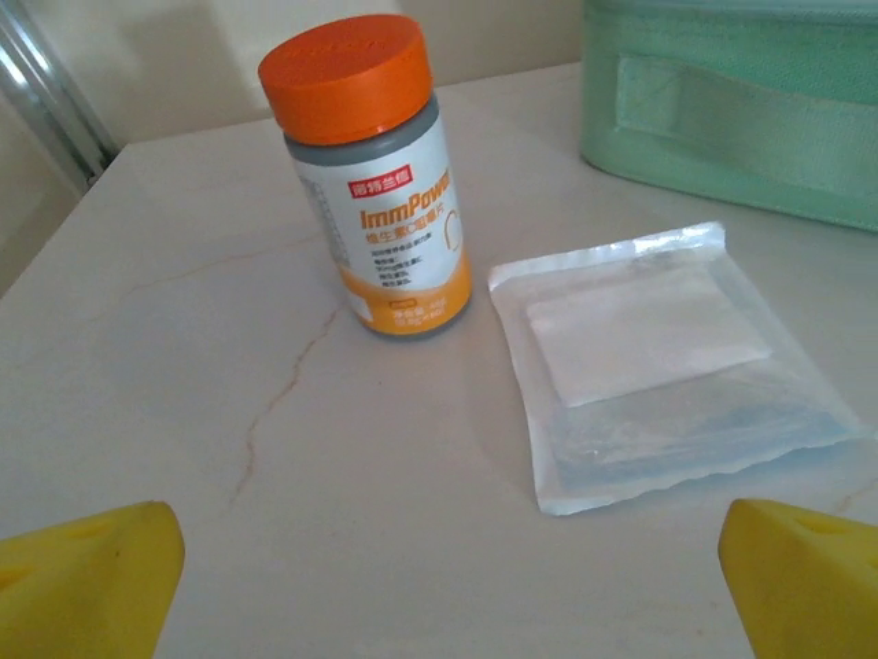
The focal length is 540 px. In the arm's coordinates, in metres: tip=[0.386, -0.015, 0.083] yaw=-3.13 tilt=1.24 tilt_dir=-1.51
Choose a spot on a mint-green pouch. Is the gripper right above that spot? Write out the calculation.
Mint-green pouch: pixel (742, 102)
Spot straight below the gripper: (490, 645)
Gap right in the picture ≈ 0.113 m
Gap up in the picture ≈ 0.162 m
Picture right, in the arm's axes = (cos(yaw), sin(yaw)) = (cos(-3.13), sin(-3.13)) = (-1.000, -0.012)
Picture up, in the arm's axes = (-sin(yaw), cos(yaw)) = (0.012, -1.000)
Move = gap right × picture right + gap up × picture up = 0.113 × (-1.000, -0.012) + 0.162 × (0.012, -1.000) = (-0.111, -0.163) m
Goal = tip + move = (0.386, -0.015) + (-0.111, -0.163) = (0.275, -0.178) m
Length of the move = √((-0.111)² + (-0.163)²) = 0.197 m
Lined up (within 0.02 m)? 0.197 ≥ 0.02, so no
